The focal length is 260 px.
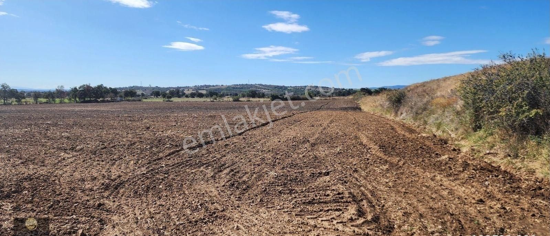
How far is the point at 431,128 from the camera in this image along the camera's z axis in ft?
34.6

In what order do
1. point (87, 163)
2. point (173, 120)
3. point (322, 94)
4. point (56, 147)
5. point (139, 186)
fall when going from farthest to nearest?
point (322, 94), point (173, 120), point (56, 147), point (87, 163), point (139, 186)

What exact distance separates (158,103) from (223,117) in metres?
37.2

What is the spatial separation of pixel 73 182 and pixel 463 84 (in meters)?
11.3

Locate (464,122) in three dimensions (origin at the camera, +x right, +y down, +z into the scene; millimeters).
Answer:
(5930, 140, 8250)

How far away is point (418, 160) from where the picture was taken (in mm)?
6461

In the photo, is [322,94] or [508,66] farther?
[322,94]

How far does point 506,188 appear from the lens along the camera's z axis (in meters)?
4.52

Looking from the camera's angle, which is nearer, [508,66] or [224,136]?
[508,66]

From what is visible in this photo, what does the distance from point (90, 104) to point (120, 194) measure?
57.8 metres

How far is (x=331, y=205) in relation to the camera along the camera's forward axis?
4223mm

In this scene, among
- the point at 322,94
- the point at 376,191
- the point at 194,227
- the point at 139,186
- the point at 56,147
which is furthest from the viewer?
the point at 322,94

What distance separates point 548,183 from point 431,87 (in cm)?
2144

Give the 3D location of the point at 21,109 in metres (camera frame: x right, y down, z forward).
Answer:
(-33.91, -1.10, 35.28)

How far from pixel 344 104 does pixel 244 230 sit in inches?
1320

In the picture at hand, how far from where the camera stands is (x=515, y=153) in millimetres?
5719

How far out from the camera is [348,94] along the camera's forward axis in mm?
78938

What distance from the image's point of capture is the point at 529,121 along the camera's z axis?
5.97 meters

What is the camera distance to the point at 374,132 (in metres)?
10.5

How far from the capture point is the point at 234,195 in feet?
15.9

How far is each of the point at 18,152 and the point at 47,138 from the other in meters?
2.83

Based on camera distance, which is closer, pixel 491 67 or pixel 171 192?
pixel 171 192

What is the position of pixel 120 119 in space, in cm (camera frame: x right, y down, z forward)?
(-1120, 13, 1920)
